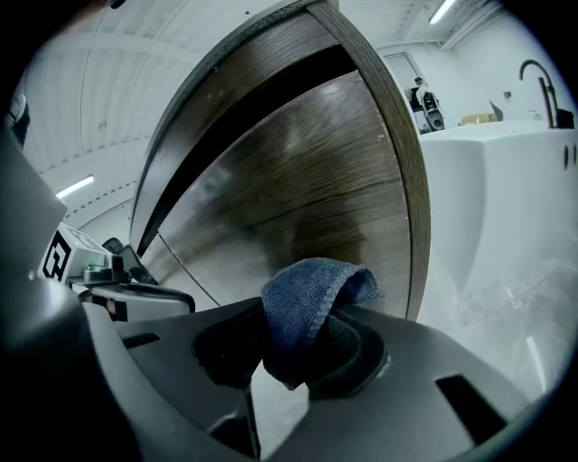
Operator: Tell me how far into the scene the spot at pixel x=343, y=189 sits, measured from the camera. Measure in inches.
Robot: Close to 3.7 in.
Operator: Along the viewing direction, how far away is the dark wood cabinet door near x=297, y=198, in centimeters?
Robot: 10.7 cm, roughly.
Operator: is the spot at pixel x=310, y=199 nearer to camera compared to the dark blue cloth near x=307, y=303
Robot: Nope.
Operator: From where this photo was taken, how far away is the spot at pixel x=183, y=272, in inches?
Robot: The depth is 9.7 in.
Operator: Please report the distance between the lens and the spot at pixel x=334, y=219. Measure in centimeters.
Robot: Somewhere near 10.7 cm.
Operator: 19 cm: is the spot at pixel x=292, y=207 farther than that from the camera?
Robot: Nope.
